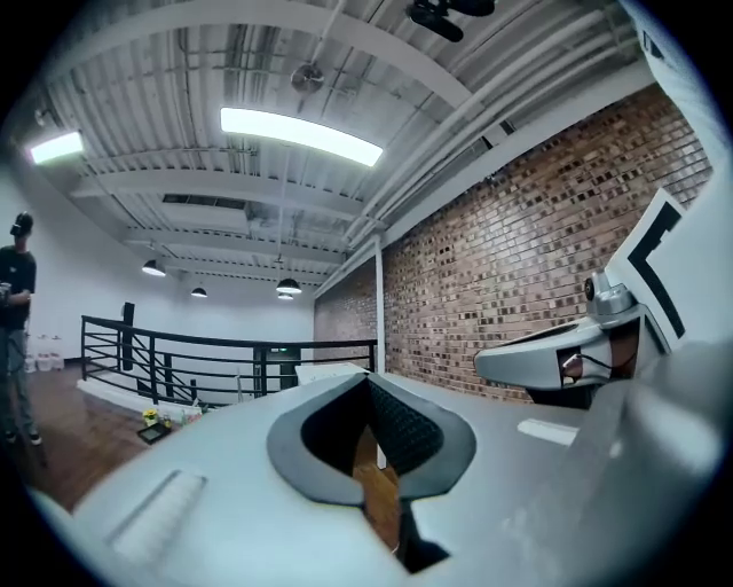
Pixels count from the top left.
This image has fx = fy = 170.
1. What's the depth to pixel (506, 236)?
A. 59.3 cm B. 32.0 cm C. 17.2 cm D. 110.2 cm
D
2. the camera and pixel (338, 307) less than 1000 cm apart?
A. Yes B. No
A
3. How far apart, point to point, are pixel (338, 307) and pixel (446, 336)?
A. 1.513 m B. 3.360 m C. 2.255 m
B
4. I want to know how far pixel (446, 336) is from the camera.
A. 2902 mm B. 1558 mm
B
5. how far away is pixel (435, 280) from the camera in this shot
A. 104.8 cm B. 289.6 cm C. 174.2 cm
C
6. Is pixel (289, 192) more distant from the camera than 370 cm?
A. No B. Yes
A
